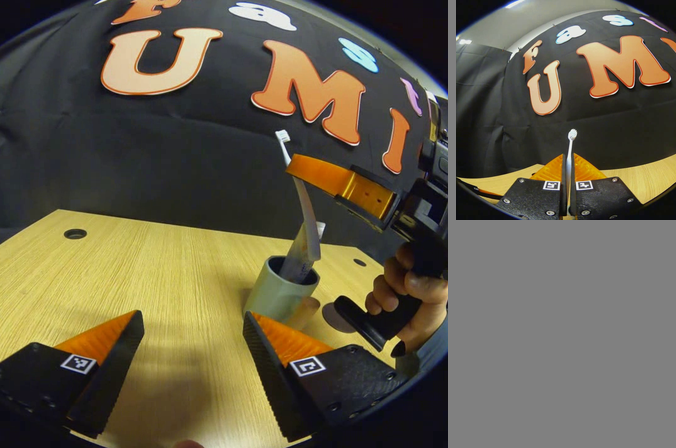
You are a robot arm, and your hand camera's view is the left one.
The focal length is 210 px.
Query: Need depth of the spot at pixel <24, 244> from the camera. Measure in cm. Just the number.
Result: 27.0
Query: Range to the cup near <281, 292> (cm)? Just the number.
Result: 22.3
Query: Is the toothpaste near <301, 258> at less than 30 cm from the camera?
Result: yes
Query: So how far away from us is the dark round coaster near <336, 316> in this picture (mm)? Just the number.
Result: 296
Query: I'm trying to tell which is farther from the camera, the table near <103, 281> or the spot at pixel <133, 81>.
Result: spot at pixel <133, 81>
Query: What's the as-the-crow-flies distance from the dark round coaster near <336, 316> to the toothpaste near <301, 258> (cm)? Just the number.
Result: 19.8
